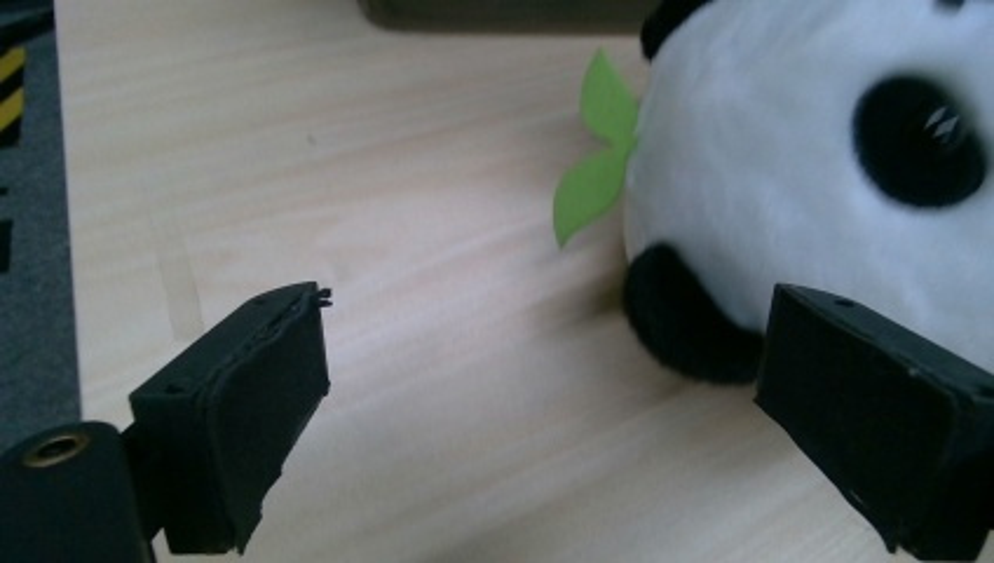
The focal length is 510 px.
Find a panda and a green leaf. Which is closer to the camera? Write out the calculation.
Panda: at (809, 179), depth ≈ 11.2 cm
Green leaf: at (589, 193), depth ≈ 16.0 cm
Compare the depths: 11.2 < 16.0
Closer: panda
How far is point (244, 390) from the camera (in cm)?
6.8
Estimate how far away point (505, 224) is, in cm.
19.9
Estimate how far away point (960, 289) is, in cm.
10.2
